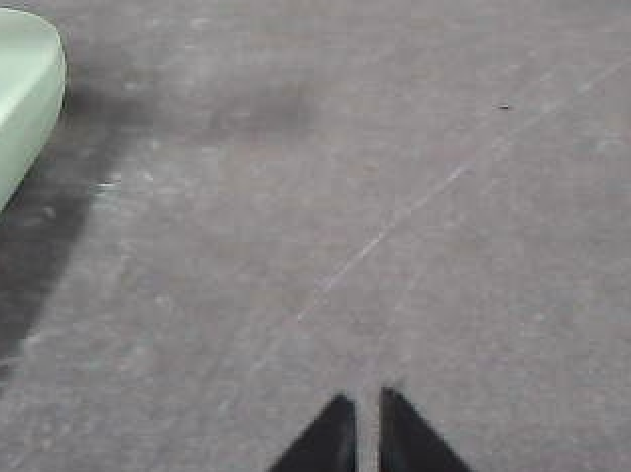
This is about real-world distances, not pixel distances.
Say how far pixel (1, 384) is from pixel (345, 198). 6.0 inches.
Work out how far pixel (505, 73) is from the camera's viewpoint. 18.6 inches.
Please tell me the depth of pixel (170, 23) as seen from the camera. 20.8 inches.
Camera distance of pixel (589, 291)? 12.9 inches.
